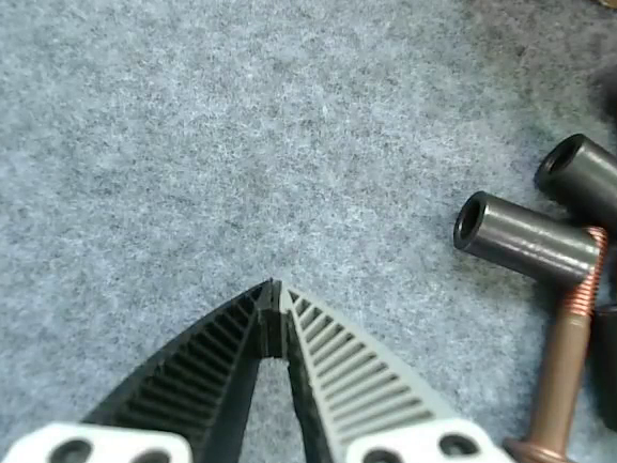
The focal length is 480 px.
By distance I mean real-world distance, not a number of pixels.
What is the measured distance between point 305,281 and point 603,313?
85 millimetres

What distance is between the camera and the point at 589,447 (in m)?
0.15

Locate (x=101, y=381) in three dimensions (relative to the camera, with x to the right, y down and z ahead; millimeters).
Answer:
(-57, 41, 133)

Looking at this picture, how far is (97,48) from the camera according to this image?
139 mm

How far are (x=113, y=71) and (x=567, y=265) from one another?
13.9 centimetres

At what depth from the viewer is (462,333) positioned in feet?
0.48

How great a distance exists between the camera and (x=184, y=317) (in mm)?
137

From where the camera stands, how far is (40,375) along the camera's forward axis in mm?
131

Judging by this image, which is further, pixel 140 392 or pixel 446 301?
pixel 446 301

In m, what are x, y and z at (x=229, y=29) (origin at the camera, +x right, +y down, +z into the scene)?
(-0.024, -0.061, 0.144)

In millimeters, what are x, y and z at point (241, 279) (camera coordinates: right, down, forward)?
(-19, 14, 139)

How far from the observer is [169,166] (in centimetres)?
13.9

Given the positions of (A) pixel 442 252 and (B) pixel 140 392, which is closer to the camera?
(B) pixel 140 392

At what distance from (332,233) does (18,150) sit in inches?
3.62

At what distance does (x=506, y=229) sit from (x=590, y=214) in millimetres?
31

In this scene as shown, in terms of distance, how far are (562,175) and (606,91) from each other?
0.04 m

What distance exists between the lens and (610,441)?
0.486ft

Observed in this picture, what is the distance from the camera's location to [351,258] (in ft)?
0.47

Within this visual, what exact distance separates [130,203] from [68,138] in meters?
0.03

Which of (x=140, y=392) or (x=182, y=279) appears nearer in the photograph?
(x=140, y=392)

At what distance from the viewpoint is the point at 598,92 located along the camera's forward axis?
157 millimetres
